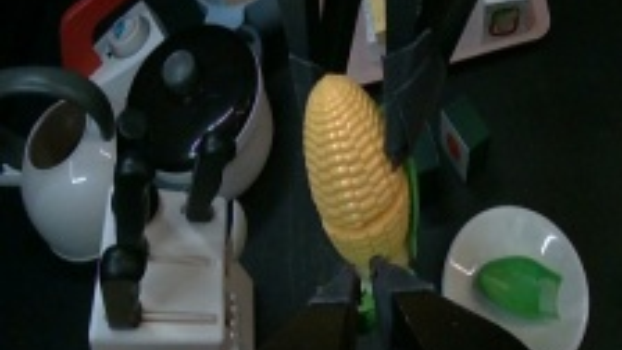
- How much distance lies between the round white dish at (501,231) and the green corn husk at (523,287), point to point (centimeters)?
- 4 centimeters.
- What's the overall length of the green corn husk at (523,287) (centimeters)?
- 6 centimeters.
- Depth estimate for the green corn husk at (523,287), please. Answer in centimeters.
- 30 centimeters.
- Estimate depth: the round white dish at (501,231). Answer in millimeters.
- 327 millimeters.
